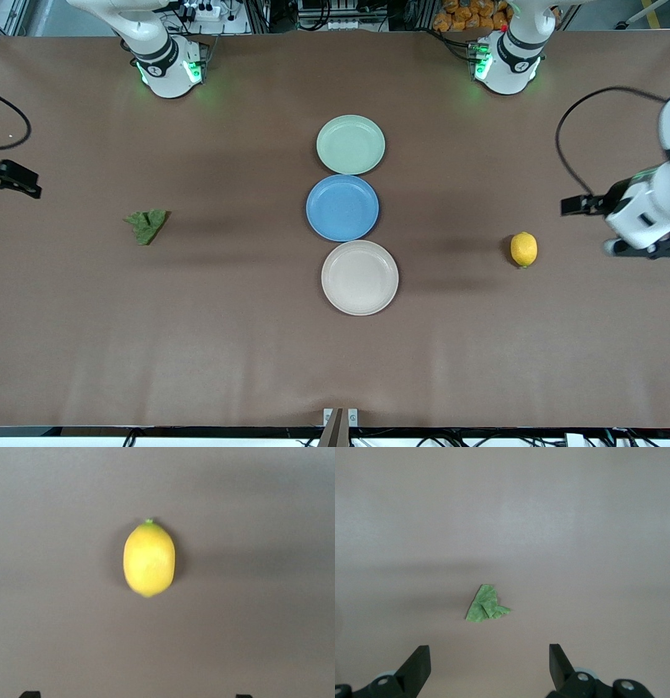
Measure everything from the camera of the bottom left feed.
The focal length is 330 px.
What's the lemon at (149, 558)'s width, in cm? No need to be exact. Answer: approximately 6 cm
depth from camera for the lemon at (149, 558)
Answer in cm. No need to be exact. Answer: approximately 38 cm
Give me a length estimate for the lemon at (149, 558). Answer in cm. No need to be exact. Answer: approximately 9 cm
